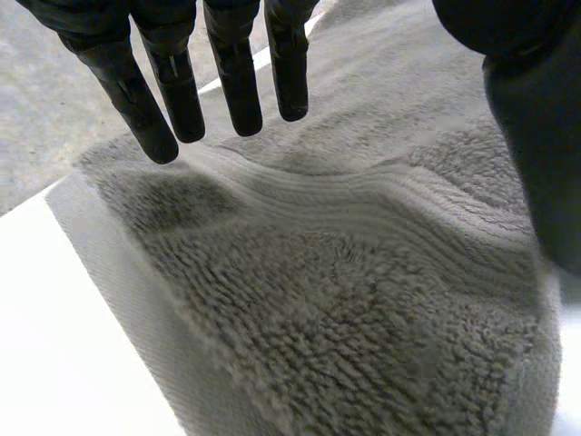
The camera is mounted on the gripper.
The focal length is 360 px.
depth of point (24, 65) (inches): 20
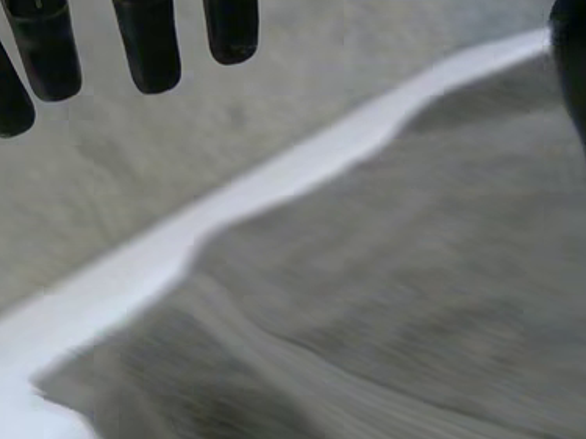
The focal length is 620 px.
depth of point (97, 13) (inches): 27
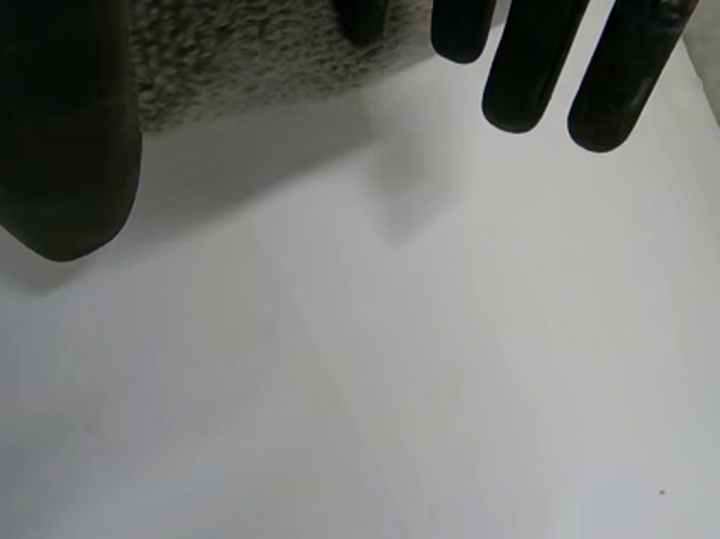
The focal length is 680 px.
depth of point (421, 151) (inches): 9
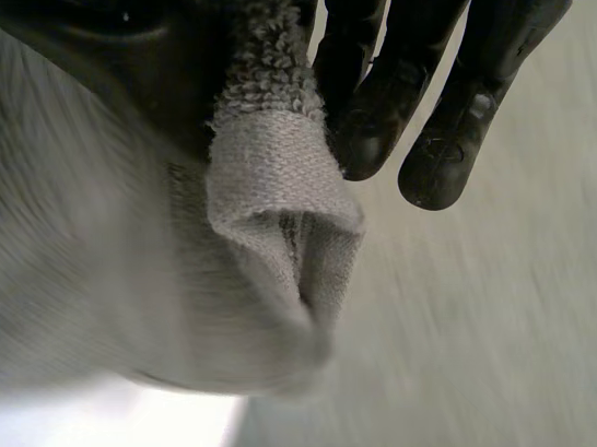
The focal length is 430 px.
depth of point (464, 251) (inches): 23
